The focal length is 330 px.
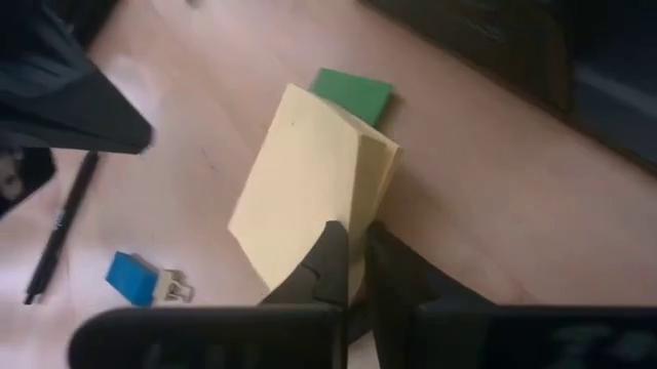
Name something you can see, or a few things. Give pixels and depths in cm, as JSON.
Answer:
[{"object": "green eraser", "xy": [353, 94], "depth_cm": 15.1}]

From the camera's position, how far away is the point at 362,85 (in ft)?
0.488

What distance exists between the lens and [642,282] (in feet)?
0.276

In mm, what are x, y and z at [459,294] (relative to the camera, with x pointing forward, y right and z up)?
(62, 24, -20)

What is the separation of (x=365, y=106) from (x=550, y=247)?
87 mm

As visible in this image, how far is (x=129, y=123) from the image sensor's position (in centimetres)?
13.7

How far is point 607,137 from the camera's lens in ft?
0.310

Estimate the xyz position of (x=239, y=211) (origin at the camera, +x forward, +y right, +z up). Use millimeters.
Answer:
(150, -40, -12)

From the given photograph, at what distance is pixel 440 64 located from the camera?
0.134 metres

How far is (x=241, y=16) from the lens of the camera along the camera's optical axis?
0.231 metres

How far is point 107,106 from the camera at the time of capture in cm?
13.3

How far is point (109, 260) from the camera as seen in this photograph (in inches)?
9.34

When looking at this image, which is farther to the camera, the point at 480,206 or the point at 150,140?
the point at 150,140

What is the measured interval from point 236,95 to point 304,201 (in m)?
0.117

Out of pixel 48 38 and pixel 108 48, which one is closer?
pixel 48 38

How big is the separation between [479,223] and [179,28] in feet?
0.947

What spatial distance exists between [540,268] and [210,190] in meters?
0.164

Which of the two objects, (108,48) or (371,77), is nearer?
(371,77)
